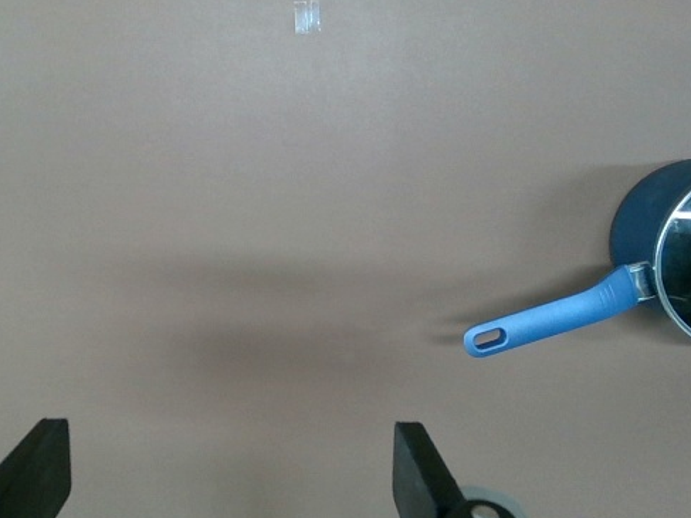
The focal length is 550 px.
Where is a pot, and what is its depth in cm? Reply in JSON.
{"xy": [683, 250], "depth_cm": 46.3}
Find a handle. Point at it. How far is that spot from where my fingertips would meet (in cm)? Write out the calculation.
Where the fingertips would meet: pixel (233, 432), depth ≈ 16.4 cm
Handle: pixel (549, 321), depth ≈ 46.1 cm
Ahead = object depth - fingertip depth = 46.1 - 16.4 = 29.7 cm
Right of the fingertips ≈ 24.8 cm
Down from the fingertips ≈ 1.9 cm
Total distance = sqrt(ahead^2 + right^2 + down^2) = sqrt(29.7^2 + 24.8^2 + 1.9^2) = 38.7 cm
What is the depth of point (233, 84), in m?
0.54
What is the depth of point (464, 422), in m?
0.58
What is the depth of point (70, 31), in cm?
54.6
